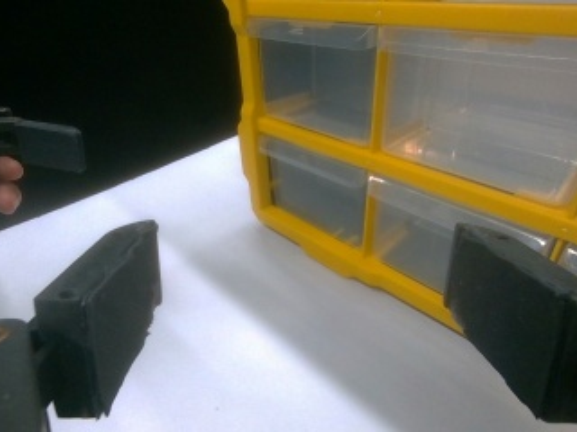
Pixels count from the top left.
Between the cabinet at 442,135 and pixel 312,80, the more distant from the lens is pixel 312,80.
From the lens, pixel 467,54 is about 7.9 in away.
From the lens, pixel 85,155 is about 18.3 in away.
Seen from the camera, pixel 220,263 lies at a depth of 14.5 in.
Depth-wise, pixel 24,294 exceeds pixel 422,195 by 3.3 in.
